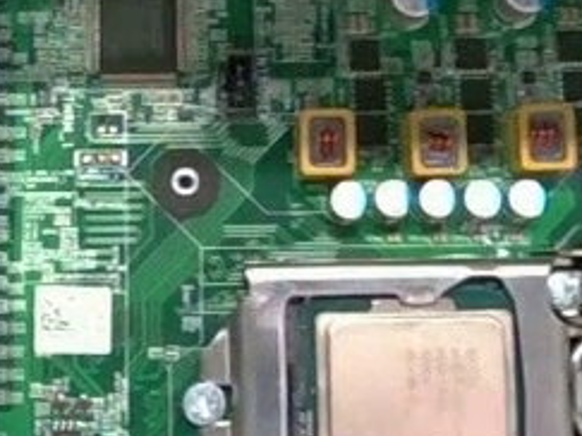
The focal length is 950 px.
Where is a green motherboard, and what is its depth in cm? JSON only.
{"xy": [154, 283], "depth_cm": 16.4}
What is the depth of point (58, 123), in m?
0.17
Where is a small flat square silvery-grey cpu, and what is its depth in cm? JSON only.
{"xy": [413, 406], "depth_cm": 15.6}
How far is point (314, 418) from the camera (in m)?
0.16
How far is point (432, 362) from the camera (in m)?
0.16
